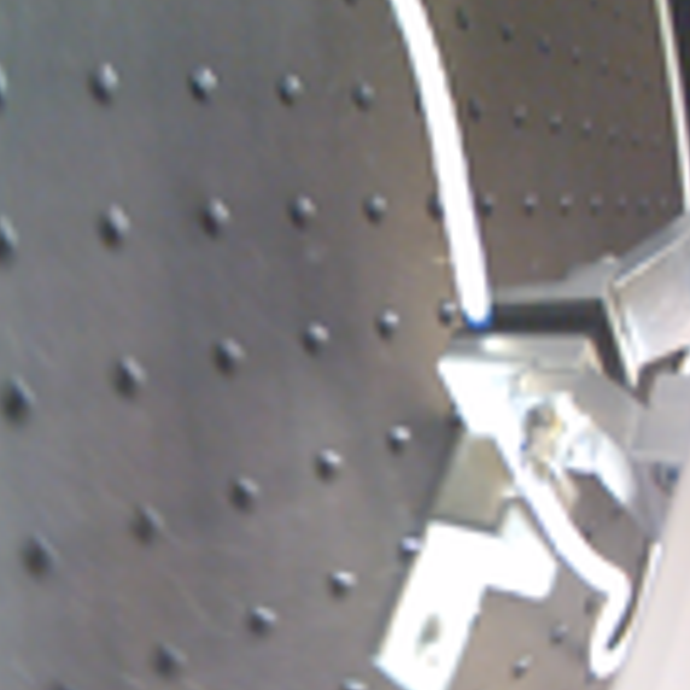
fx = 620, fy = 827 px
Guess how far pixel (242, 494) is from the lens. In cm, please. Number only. 14.4
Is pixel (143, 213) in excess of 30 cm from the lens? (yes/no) no
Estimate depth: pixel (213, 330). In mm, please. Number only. 141
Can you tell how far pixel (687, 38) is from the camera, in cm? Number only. 41.4
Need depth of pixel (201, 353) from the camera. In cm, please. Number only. 13.9
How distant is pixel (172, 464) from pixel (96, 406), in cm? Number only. 2.0
